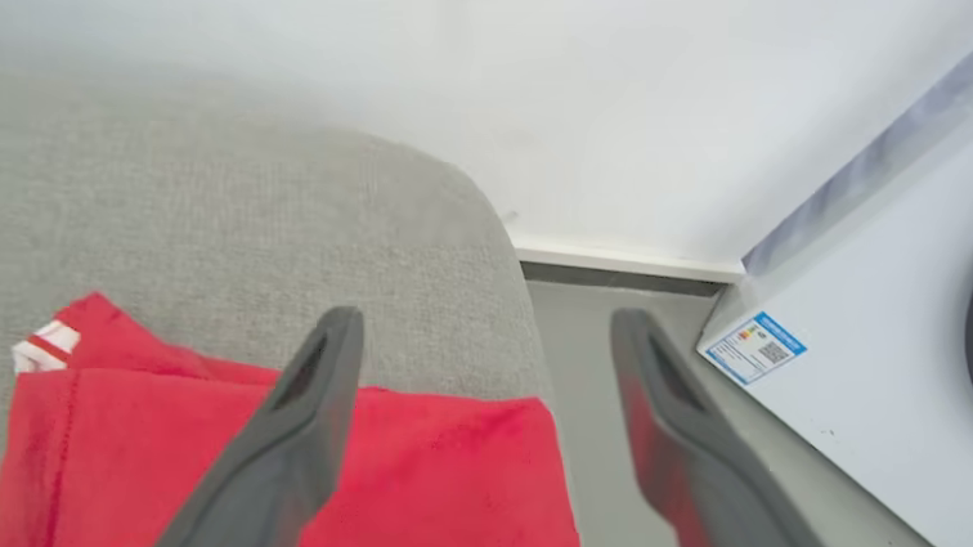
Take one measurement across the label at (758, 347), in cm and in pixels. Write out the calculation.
True size ≈ 8.3 cm
Edges: (725, 370), (785, 330)
Size in pixels = √((785 − 725)² + (370 − 330)²) = 72 px
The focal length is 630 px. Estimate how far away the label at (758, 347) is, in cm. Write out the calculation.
Distance from the camera = focal length × true size / size in pixels = 630 × 8.3 / 72 = 72.6 cm
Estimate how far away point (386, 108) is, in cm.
54.6
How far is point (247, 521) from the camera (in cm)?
6.8
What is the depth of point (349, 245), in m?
0.350
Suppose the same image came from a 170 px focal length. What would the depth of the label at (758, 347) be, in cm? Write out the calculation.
Distance from the camera = focal length × true size / size in pixels = 170 × 8.3 / 72 = 19.6 cm
